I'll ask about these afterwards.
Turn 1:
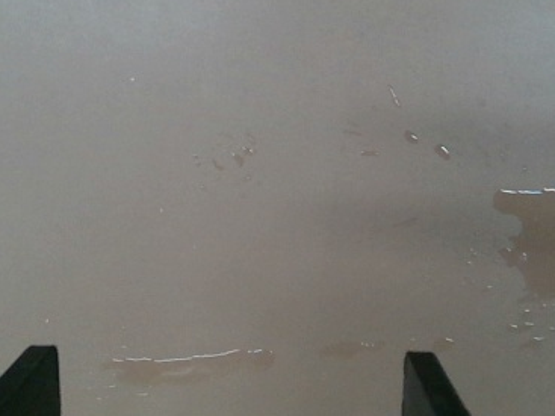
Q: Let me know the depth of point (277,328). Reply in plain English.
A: Around 652 millimeters.
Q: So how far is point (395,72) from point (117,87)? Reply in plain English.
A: Somewhere around 278 millimeters.
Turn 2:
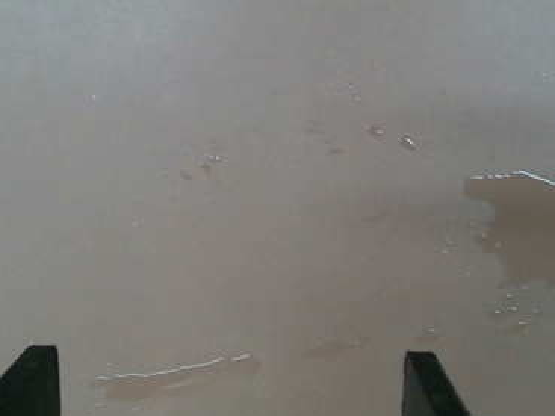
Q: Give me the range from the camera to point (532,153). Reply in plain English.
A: Point (532,153) sits about 594 millimeters away.
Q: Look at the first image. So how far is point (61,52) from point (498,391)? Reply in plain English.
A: About 591 millimeters apart.
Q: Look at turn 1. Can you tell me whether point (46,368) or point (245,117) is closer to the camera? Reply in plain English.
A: Closer: point (46,368)
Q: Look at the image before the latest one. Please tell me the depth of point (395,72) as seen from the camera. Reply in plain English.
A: It's about 571 millimeters away.
